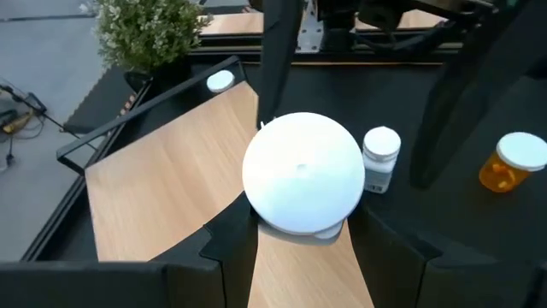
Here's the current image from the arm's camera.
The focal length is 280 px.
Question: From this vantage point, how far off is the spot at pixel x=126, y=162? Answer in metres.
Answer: 0.283 m

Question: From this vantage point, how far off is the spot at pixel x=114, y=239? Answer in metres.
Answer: 0.235 m

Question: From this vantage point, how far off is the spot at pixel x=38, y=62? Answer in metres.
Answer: 2.630 m

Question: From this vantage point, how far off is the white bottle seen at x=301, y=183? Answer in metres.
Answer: 0.086 m

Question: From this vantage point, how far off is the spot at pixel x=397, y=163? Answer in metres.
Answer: 0.383 m

